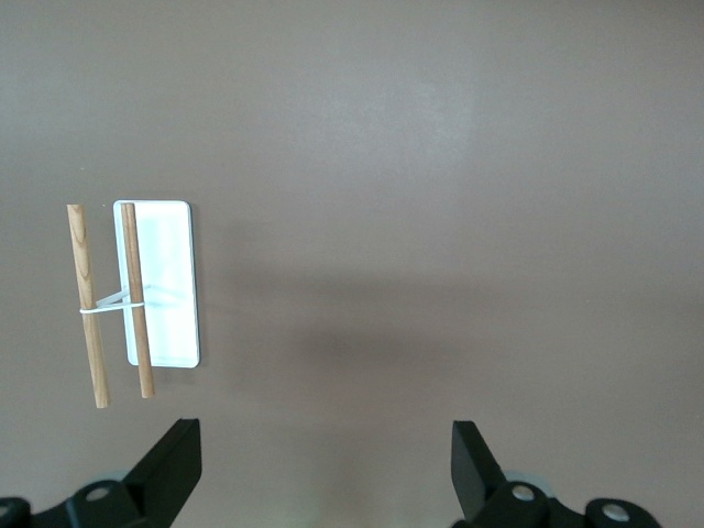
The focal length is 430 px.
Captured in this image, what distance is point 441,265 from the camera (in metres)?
0.565

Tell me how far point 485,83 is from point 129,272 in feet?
1.576

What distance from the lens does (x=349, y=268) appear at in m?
0.576

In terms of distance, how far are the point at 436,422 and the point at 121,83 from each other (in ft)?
2.062

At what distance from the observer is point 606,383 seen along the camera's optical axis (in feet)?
1.904

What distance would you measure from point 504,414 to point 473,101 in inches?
16.69

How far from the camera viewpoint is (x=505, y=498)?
0.103 m

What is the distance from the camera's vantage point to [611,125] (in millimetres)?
516

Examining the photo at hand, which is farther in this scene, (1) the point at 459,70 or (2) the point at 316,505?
(2) the point at 316,505

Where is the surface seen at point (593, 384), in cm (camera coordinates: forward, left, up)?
(58.2, -32.8, -15.9)

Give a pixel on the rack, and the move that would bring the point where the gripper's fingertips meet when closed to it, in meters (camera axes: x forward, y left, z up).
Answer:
(154, 286), offset (0.434, 0.273, 0.037)

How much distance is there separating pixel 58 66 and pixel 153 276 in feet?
0.975

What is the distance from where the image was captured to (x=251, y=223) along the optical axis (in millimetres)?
573

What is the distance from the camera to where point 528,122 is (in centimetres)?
52.2

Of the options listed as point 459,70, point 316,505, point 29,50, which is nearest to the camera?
point 459,70

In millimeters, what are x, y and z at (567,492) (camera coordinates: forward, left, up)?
(618, -310, -327)

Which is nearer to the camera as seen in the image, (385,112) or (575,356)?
(385,112)

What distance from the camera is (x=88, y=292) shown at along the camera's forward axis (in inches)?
18.70
